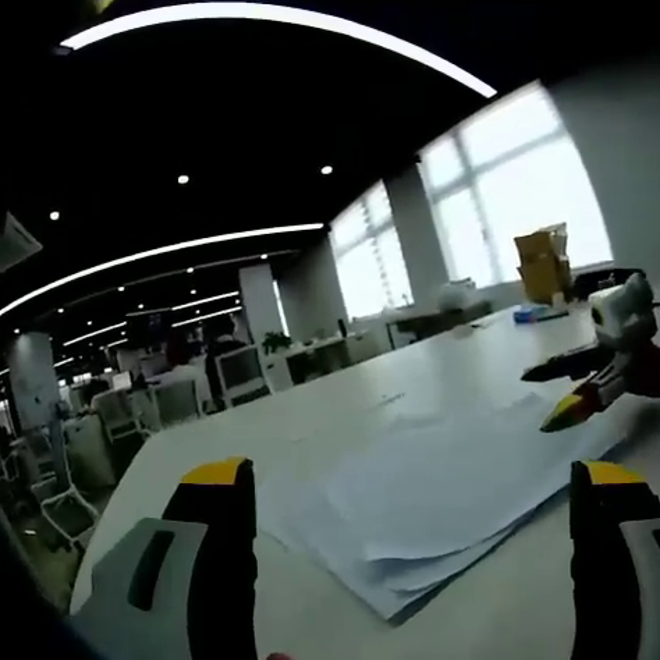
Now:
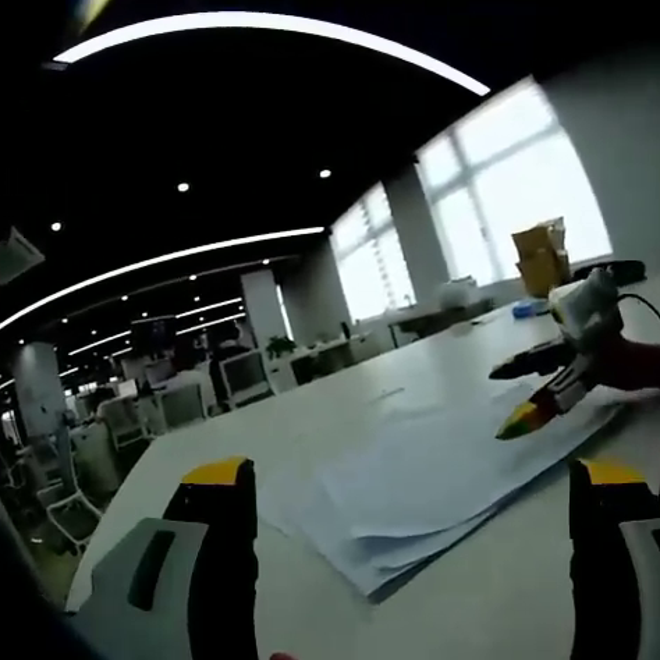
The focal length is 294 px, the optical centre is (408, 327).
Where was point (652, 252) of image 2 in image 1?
[653, 261]
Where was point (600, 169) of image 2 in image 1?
[604, 175]
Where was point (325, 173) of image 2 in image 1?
[326, 169]
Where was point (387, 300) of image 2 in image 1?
[385, 298]
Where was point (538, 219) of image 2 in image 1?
[540, 224]
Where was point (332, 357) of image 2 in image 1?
[328, 354]
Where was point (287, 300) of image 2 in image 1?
[284, 295]
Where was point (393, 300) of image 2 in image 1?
[391, 298]
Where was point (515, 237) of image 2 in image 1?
[518, 241]
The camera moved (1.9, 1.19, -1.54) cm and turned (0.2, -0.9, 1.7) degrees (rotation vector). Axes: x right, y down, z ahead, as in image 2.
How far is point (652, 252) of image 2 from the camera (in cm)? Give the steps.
In image 1: (653, 261)
Lens distortion: too large to triangulate
Depth ≈ 160.5 cm
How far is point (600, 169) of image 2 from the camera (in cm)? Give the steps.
In image 1: (604, 175)
Lens distortion: too large to triangulate
Depth ≈ 170.7 cm
